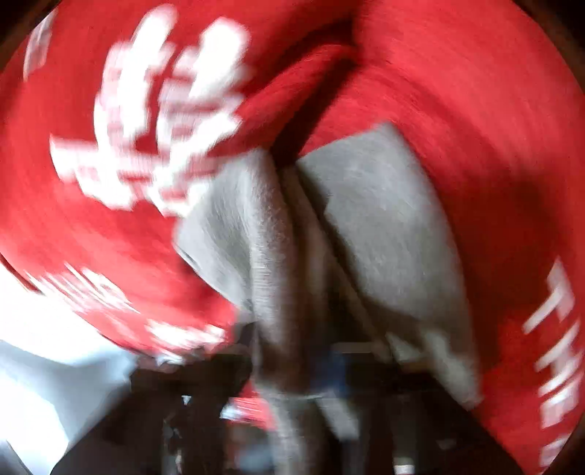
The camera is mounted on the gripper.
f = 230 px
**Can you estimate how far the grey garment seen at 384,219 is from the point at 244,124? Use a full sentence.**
The distance from the point at 244,124 to the grey garment seen at 384,219 is 10.6 centimeters.

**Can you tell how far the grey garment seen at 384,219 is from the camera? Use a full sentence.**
The grey garment seen at 384,219 lies at roughly 11.1 centimeters from the camera.

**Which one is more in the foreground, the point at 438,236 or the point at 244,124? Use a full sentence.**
Of the point at 438,236 and the point at 244,124, the shallower in depth is the point at 438,236.

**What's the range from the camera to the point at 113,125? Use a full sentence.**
In this image, the depth of the point at 113,125 is roughly 11.4 centimeters.

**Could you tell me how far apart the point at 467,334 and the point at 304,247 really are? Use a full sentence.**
Measured in 3D, the distance from the point at 467,334 to the point at 304,247 is 10.3 centimeters.

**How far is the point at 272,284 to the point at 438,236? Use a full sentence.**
The actual distance between the point at 272,284 and the point at 438,236 is close to 8.6 centimeters.

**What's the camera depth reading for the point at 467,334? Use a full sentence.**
The camera's distance to the point at 467,334 comes out to 8.3 centimeters.

